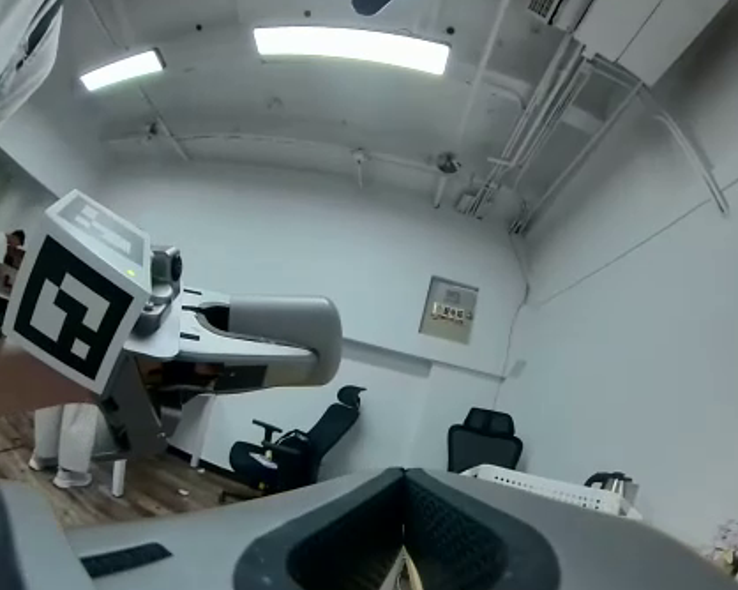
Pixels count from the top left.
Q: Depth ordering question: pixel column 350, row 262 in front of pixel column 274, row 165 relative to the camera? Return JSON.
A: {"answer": true}
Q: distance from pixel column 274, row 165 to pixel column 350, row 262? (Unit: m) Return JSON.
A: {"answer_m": 1.48}
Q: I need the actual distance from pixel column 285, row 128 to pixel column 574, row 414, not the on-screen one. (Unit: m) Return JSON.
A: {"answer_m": 3.29}
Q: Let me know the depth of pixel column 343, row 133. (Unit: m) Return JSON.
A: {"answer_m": 2.36}
